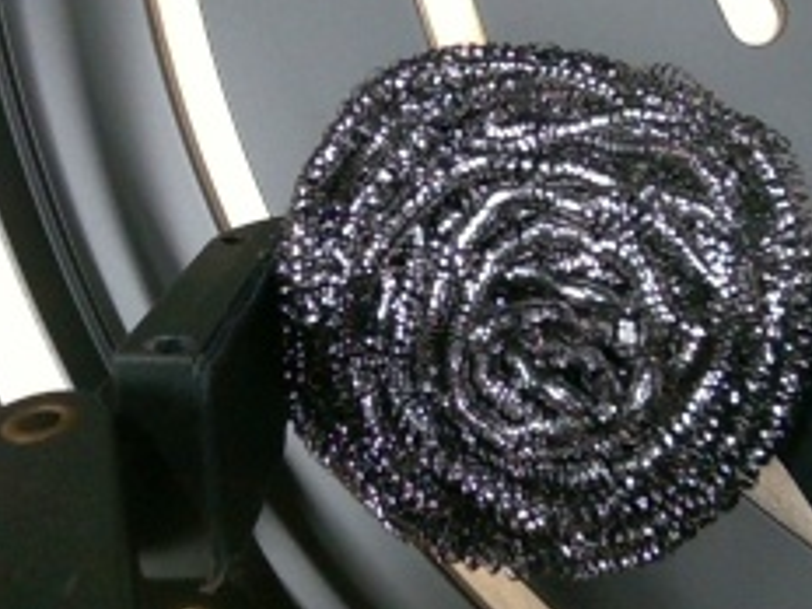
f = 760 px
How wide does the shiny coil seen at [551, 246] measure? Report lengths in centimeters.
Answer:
Approx. 4.8 centimeters.
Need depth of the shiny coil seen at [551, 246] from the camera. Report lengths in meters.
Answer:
Approx. 0.064 meters.
